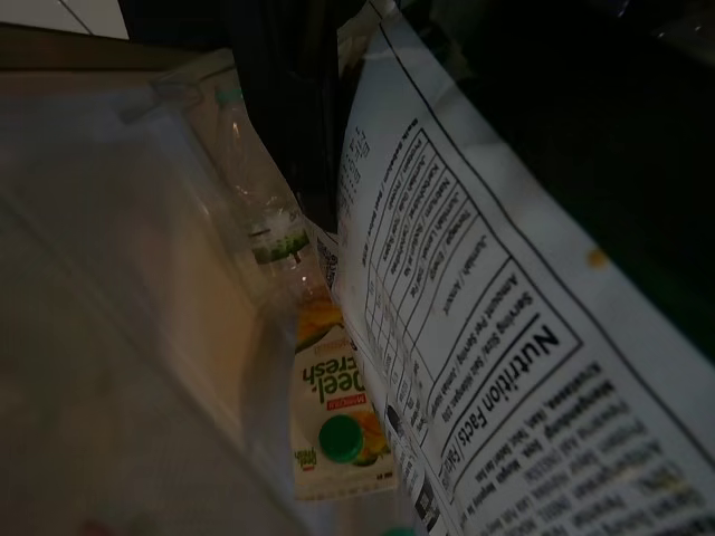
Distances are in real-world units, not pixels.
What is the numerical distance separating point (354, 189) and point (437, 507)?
2.74 inches

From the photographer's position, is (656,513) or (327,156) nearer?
(656,513)

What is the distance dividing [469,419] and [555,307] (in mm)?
22

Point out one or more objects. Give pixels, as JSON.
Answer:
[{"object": "carton", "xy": [334, 402]}]

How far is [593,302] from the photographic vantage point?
0.206ft

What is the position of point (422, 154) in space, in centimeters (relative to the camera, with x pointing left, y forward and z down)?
(-0.9, 6.4, -1.5)

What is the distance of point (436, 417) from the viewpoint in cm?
7.9

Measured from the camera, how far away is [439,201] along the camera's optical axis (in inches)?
2.49

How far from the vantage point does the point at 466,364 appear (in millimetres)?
69

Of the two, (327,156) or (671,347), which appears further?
(327,156)

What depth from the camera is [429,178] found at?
0.208ft

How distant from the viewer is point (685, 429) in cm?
5.3

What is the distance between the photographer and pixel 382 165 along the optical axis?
2.74 inches

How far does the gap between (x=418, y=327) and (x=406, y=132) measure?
3.1 cm

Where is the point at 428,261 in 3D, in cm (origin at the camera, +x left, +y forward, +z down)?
(-1.0, 6.7, 0.0)

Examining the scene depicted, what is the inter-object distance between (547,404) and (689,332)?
2.3cm

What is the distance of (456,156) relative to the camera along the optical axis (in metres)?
0.061
